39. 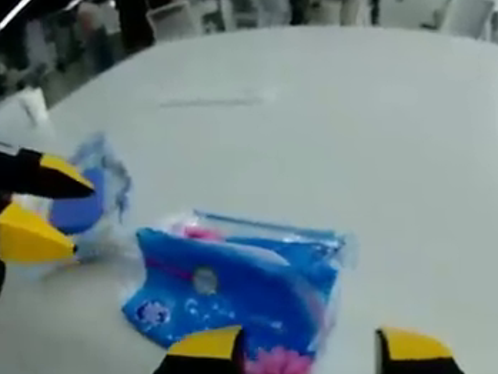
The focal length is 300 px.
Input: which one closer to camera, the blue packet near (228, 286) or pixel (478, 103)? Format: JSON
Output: {"answer": "blue packet near (228, 286)"}
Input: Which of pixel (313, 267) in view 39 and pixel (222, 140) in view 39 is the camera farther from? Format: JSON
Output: {"answer": "pixel (222, 140) in view 39"}
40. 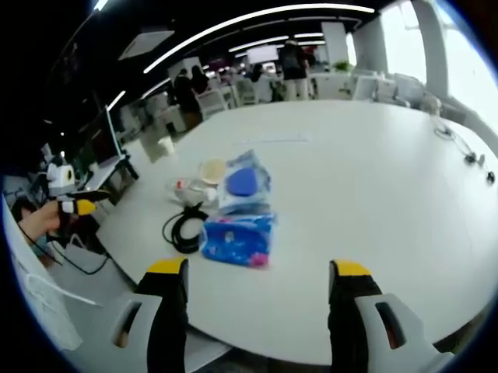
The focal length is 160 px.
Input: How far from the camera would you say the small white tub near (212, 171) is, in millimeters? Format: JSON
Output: {"answer_mm": 413}
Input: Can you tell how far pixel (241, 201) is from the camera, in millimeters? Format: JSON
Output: {"answer_mm": 361}
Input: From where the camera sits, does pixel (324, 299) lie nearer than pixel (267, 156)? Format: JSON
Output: {"answer": true}
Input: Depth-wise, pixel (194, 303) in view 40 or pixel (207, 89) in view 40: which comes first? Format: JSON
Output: {"answer": "pixel (194, 303) in view 40"}
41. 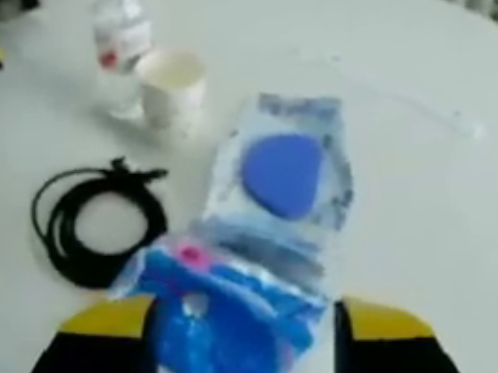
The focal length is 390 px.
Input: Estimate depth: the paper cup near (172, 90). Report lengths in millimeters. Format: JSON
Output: {"answer_mm": 331}
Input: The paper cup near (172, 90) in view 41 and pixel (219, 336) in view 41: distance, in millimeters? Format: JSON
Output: {"answer_mm": 205}
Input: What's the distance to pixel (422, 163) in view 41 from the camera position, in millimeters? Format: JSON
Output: {"answer_mm": 415}
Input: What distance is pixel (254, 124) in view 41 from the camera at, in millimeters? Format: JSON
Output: {"answer_mm": 421}
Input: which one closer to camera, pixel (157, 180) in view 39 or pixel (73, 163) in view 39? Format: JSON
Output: {"answer": "pixel (157, 180) in view 39"}
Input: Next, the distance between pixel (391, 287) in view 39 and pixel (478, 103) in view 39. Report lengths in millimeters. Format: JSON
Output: {"answer_mm": 329}
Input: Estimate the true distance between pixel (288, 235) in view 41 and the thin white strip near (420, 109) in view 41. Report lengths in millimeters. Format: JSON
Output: {"answer_mm": 298}
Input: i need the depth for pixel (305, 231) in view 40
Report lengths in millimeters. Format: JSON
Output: {"answer_mm": 277}
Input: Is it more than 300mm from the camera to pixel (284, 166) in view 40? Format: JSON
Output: {"answer": true}
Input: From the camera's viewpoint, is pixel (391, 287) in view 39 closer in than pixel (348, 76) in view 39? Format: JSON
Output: {"answer": true}
